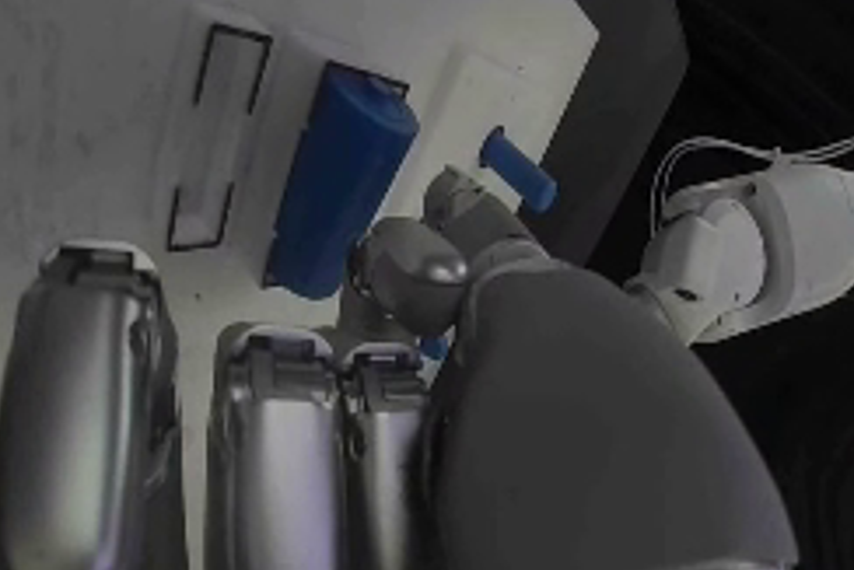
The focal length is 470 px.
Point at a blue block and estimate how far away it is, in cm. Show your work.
Location: (358, 134)
Edges: (293, 171), (379, 201)
Size in the image = sqrt((379 - 293)^2 + (201 - 171)^2) = 91 px
True size ≈ 2.8 cm
Depth = focal length * true size / size in the image = 470 * 2.8 / 91 = 14.5 cm
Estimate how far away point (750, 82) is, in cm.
114.2
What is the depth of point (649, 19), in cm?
37.9
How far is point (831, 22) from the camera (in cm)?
98.6
